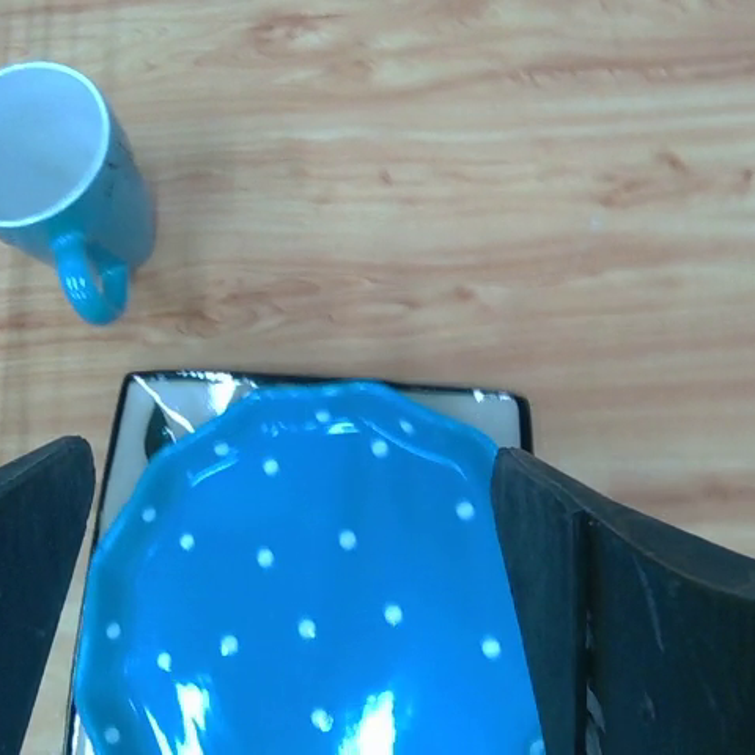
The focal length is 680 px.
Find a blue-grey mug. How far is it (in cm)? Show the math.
Position in the image: (36, 165)
Edge pixels: (8, 243), (115, 120)
Span in pixels = √((115 - 8)² + (243 - 120)²) = 163 px
True span ≈ 7.3 cm
Distance from the camera = focal length · true span / span in pixels = 680 · 7.3 / 163 = 30.5 cm
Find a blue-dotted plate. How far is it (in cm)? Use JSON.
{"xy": [301, 620], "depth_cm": 26.7}
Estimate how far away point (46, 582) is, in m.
0.125
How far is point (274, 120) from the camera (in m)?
0.407
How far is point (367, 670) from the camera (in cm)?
25.4
